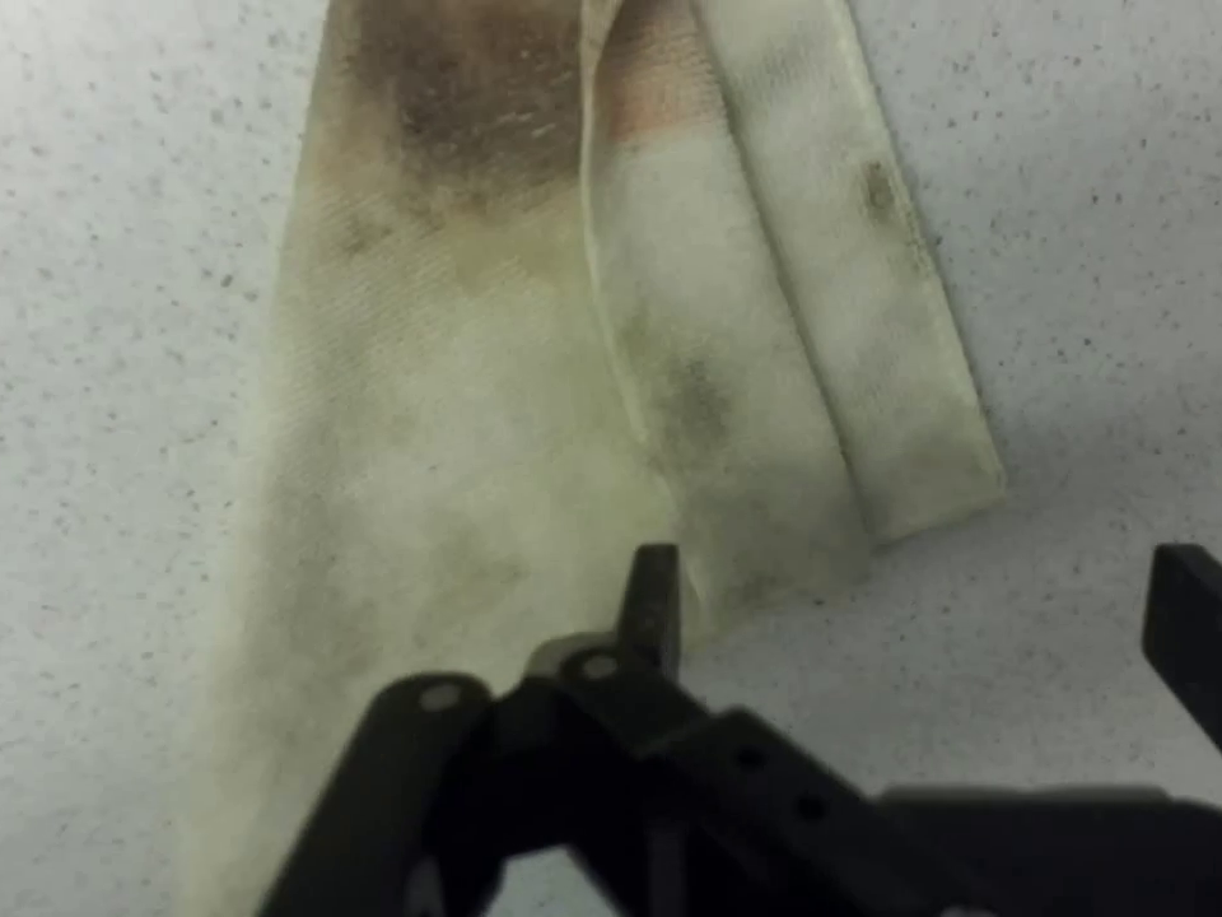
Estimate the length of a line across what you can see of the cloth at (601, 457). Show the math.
True size ≈ 19.8 cm
Edges: (251, 457), (996, 457)
Size in the image = 996 - 251 = 745 px
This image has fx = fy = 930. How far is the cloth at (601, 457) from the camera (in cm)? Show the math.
Depth = focal length · true size / size in the image = 930 · 19.8 / 745 = 24.7 cm
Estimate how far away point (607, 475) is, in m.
0.250
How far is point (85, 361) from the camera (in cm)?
21.9
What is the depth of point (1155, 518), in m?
0.286
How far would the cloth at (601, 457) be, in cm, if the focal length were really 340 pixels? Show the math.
Depth = focal length · true size / size in the image = 340 · 19.8 / 745 = 9.0 cm
